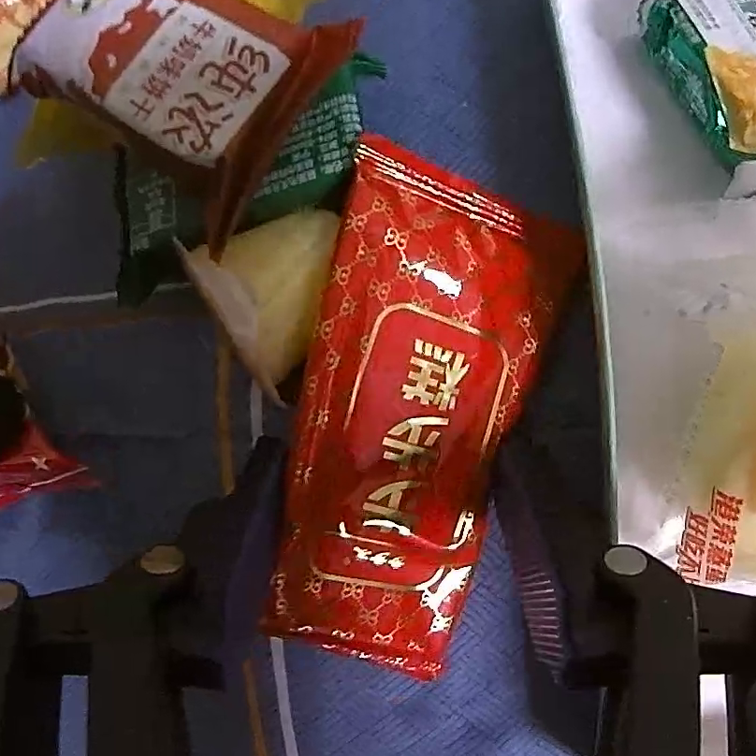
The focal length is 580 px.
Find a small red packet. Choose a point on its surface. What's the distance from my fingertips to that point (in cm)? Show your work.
Where the fingertips would meet: pixel (390, 456), depth ≈ 12.9 cm
Small red packet: pixel (446, 292), depth ≈ 12.1 cm
Forward = object depth − fingertip depth = 12.1 − 12.9 = -0.8 cm
Right of the fingertips ≈ 1.2 cm
Down from the fingertips ≈ -3.8 cm
Total distance = √(forward² + right² + down²) = √((-0.8)² + 1.2² + (-3.8)²) = 4.1 cm
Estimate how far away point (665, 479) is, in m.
0.117
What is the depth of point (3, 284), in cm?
17.6
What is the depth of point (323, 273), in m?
0.123
